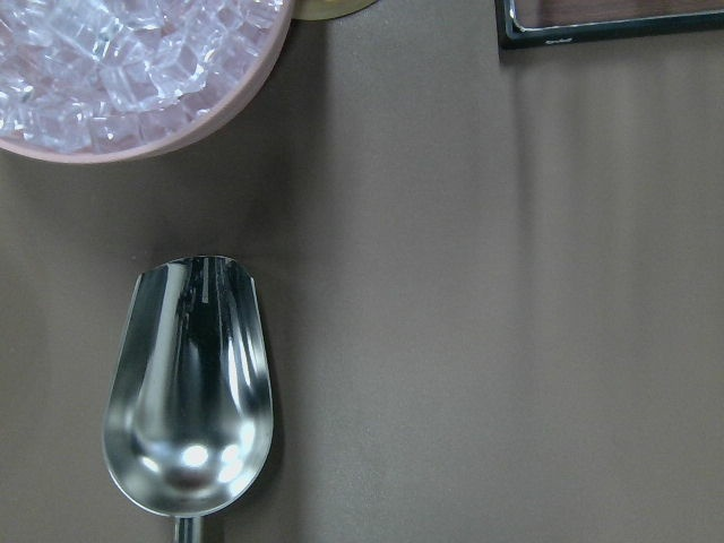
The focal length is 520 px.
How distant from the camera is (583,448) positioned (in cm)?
33.4

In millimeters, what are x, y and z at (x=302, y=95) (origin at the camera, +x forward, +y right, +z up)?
(328, -38, 109)

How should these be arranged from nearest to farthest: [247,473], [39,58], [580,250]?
[39,58], [247,473], [580,250]

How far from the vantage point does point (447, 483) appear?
336 millimetres

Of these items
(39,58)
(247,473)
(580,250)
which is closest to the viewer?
(39,58)

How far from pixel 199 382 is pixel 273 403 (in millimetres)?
50

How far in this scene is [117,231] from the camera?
1.091ft

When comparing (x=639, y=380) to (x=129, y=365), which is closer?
(x=129, y=365)

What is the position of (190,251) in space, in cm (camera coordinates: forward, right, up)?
(33.2, -11.0, 1.2)

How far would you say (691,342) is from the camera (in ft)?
1.084

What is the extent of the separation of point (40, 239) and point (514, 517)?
1.156 feet

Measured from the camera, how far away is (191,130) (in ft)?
0.780

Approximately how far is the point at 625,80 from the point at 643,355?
17.3 centimetres

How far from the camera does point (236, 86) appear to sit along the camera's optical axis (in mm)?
233

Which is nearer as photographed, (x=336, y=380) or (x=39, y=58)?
(x=39, y=58)

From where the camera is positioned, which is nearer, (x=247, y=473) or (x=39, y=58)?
(x=39, y=58)

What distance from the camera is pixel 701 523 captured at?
1.098 feet

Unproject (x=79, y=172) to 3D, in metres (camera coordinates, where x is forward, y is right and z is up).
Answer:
(0.331, -0.180, 0.062)

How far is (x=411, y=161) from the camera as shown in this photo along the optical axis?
0.328 m

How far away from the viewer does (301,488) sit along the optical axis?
1.105 ft

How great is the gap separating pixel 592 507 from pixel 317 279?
22.9 centimetres

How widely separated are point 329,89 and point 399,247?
0.108m

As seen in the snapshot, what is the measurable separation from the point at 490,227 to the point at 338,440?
0.546ft
